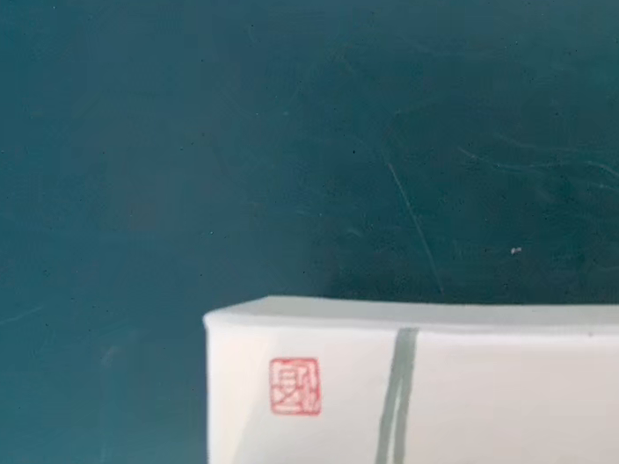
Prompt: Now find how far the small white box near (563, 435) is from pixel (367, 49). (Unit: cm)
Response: 8.6

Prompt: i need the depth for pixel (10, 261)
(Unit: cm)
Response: 17.6

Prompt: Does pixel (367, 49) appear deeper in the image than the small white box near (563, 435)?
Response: Yes.

